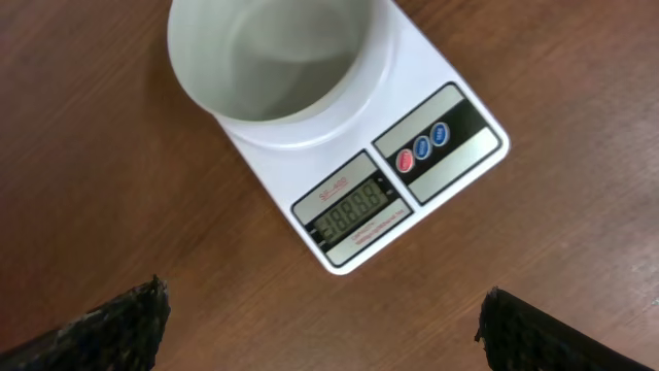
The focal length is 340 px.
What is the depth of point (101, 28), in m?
0.312
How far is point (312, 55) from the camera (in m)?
0.221
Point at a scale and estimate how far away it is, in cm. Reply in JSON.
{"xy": [355, 186], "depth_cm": 23.1}
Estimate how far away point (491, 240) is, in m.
0.229
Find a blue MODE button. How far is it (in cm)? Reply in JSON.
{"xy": [440, 134], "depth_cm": 22.2}
